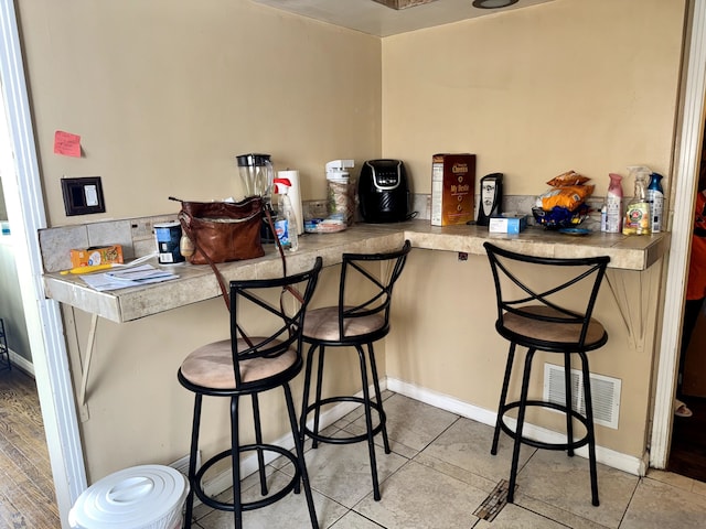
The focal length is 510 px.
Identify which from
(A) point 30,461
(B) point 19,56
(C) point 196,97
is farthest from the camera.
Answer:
(A) point 30,461

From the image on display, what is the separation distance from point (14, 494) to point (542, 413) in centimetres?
245

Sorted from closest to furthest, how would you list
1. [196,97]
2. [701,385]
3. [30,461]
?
[196,97] → [30,461] → [701,385]

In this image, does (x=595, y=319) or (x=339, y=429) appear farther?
(x=339, y=429)

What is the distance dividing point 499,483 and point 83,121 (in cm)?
216

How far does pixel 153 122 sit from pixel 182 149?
139 millimetres

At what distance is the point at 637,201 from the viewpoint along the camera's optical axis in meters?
2.05

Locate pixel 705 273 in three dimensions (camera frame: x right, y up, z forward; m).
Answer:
(1.94, -0.05, 2.79)

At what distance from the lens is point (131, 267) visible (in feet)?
5.52

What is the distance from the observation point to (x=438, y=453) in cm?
245

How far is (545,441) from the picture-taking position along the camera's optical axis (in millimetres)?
2488

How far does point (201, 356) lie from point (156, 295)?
0.42 meters

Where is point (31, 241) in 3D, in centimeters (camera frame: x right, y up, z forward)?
(-100, 7, 157)

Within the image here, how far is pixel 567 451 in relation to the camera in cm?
241

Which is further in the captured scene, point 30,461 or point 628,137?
point 30,461

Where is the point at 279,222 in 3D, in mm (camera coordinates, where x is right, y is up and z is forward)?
(-278, 161, 1921)

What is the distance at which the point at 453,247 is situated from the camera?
2209mm

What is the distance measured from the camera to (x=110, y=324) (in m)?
1.77

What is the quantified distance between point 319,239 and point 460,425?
132 cm

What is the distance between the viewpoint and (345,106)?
104 inches

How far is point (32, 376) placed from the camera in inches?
136

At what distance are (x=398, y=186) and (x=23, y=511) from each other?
2.20 meters

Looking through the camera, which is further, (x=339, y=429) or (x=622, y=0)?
(x=339, y=429)
